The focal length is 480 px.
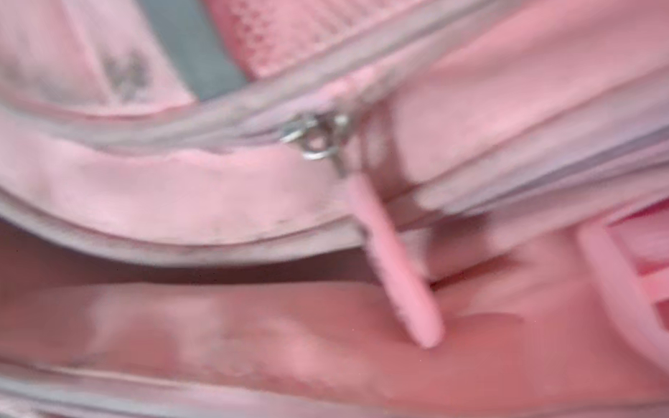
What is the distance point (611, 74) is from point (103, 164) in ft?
0.283

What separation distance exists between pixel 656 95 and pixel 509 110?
0.020 meters

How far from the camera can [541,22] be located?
6.8 centimetres

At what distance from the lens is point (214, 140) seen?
9.0 cm

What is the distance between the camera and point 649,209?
7.1cm

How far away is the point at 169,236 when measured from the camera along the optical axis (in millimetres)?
101

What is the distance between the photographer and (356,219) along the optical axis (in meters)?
0.081

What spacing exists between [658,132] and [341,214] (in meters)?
0.052

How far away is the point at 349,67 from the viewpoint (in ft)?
0.254

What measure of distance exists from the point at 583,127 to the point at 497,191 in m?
0.016

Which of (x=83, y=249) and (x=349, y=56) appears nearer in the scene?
(x=349, y=56)

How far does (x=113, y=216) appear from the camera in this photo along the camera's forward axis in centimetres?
10.2

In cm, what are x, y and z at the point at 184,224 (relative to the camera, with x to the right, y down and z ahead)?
(-2.6, 0.4, 9.8)

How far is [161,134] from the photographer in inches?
3.53

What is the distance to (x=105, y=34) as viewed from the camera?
0.278 ft

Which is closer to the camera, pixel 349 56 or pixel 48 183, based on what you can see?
pixel 349 56

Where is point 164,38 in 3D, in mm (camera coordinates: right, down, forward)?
(-23, -23, 84)

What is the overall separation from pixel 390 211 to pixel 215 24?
3.7 cm

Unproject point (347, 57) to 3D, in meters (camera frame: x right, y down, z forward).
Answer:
(0.003, -0.020, 0.077)

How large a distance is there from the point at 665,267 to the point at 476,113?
38 millimetres
